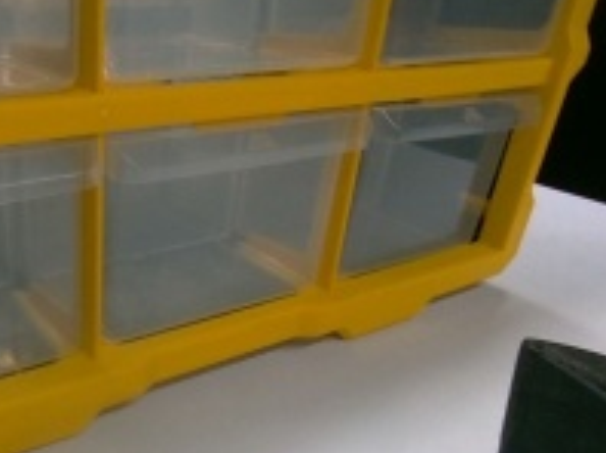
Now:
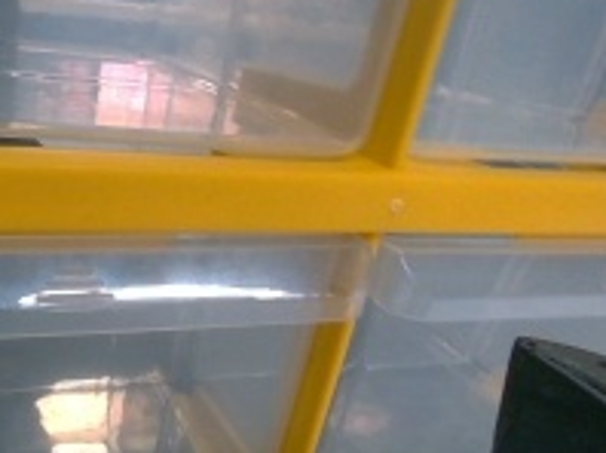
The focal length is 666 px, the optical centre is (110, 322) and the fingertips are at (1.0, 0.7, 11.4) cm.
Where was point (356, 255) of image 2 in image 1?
[90, 148]
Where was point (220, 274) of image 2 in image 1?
[8, 170]
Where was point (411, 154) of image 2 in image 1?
[107, 82]
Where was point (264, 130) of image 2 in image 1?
[25, 81]
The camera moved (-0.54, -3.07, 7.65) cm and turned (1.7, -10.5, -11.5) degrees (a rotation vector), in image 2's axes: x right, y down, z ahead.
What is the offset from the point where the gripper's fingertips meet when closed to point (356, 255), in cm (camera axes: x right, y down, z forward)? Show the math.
Same point in image 1: (90, 148)
Lens distortion: small
Corrected for the turn = (90, 148) rotated by (-1.7, 10.5, 11.5) degrees = (245, 178)
Disparity in x = 245 - 356 = -111 px
Pixels from centre = 245 - 110 = 135 px
Depth = (focal length * move right - pixels from centre * move ahead) / disparity = (666 * (-0.54) - 135 * 7.65) / (-111) = (-359.64 - 1032.75) / (-111) = -1392.39 / (-111) = 12.5 cm
Right of the camera = (x - centre x) * depth / focal length = (356 - 110) * 12.5 / 666 = 4.6 cm
Down from the camera = (y - centre y) * depth / focal length = (255 - 322) * 12.5 / 666 = -1.3 cm
Offset = (right, down, depth) - fingertips = (4.6, -1.3, 12.5) - (1.0, 0.7, 11.4) = (3.6, -2.0, 1.1) cm
Between the fingers? no
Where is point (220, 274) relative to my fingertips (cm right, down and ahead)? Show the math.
Same point in image 1: (8, 170)
Lens distortion: small
Corrected for the turn = (8, 170) rotated by (-1.7, 10.5, 11.5) degrees = (160, 187)
Disparity in y = 187 - 274 = -87 px
Pixels from centre = 187 - 322 = -135 px
Depth = (focal length * move down - pixels from centre * move ahead) / disparity = (666 * (-3.07) - (-135) * 7.65) / (-87) = (-2044.62 - (-1032.75)) / (-87) = -1011.87 / (-87) = 11.6 cm
Right of the camera = (x - centre x) * depth / focal length = (220 - 110) * 11.6 / 666 = 1.9 cm
Down from the camera = (y - centre y) * depth / focal length = (274 - 322) * 11.6 / 666 = -0.8 cm
Offset = (right, down, depth) - fingertips = (1.9, -0.8, 11.6) - (1.0, 0.7, 11.4) = (0.9, -1.5, 0.2) cm
Between the fingers? maybe
